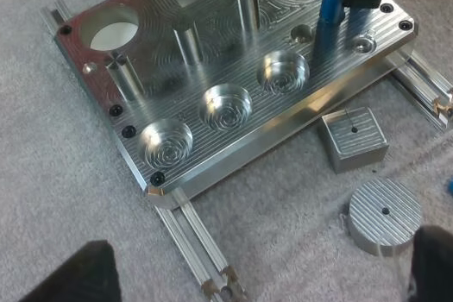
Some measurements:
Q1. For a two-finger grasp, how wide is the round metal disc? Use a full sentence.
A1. The width across the round metal disc works out to 0.048 m.

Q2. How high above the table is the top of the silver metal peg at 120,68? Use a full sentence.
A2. The top of the silver metal peg at 120,68 is 0.101 m above the table.

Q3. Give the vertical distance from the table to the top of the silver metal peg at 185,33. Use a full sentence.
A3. The top of the silver metal peg at 185,33 is 0.100 m above the table.

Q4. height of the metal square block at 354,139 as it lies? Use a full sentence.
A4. The metal square block at 354,139 stands 0.029 m high.

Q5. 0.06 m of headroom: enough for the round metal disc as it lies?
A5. yes

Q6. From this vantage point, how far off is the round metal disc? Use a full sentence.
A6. In camera coordinates, the round metal disc has a depth of 0.369 m.

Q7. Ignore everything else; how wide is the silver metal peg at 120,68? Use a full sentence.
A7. The true width of the silver metal peg at 120,68 is 0.015 m.

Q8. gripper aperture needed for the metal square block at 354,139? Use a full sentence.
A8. Side to side, the width of the metal square block at 354,139 is about 0.044 m.

